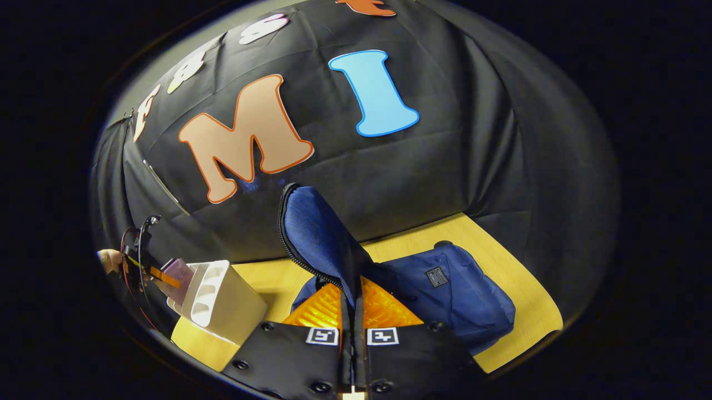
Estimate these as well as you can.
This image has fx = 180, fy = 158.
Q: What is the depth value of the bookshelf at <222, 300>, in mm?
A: about 241 mm
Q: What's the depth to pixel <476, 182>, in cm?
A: about 46.0 cm
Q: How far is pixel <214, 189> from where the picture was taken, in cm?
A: about 41.7 cm
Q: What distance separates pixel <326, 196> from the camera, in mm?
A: about 468 mm
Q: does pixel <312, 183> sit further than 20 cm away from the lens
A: yep
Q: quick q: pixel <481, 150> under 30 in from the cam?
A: yep
